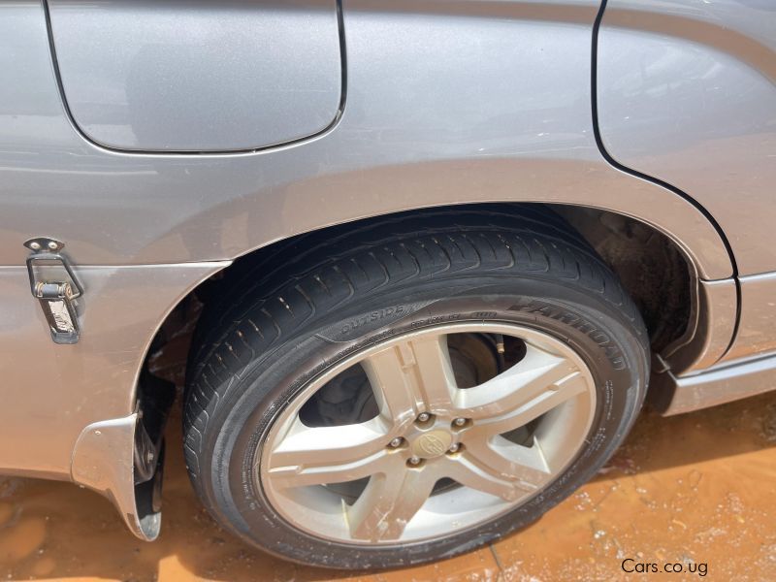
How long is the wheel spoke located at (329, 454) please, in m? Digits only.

0.18

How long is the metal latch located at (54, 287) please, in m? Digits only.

0.13

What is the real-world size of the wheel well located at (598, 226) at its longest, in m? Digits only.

0.80

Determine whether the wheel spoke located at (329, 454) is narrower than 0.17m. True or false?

true

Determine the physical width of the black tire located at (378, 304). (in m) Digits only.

0.60

